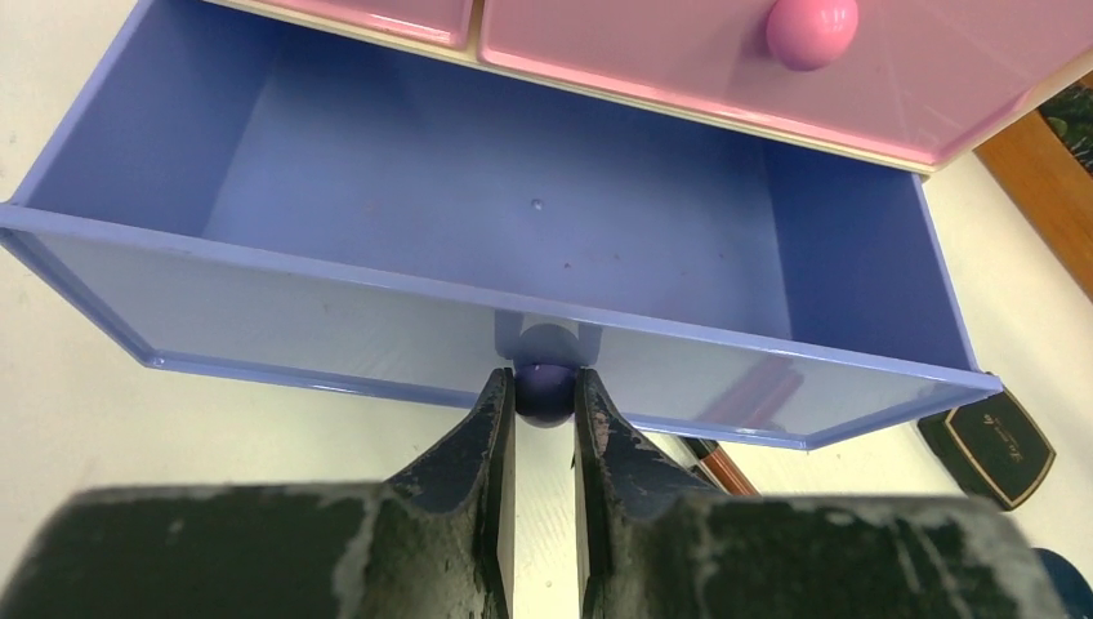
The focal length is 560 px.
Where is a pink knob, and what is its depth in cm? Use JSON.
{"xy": [810, 25], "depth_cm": 12.6}
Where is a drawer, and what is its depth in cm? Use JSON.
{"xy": [328, 212], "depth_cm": 19.7}
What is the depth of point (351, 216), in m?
0.199
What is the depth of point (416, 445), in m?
0.259
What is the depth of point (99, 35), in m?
0.294
